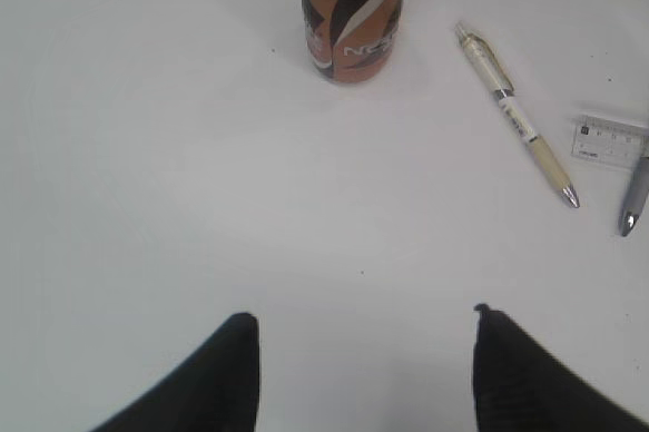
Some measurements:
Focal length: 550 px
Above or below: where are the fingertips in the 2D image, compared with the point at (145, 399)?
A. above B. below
A
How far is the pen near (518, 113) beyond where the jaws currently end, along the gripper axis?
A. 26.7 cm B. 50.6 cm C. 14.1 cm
A
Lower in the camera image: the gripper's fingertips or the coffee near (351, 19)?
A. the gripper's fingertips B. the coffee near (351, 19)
A
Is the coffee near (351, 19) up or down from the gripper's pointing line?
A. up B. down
A
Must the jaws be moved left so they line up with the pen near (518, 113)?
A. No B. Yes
A
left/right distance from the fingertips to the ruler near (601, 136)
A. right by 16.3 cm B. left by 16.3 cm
A
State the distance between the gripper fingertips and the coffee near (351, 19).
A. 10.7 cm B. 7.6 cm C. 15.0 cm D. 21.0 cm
D
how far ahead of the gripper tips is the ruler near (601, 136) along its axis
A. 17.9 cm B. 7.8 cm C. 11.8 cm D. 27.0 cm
D
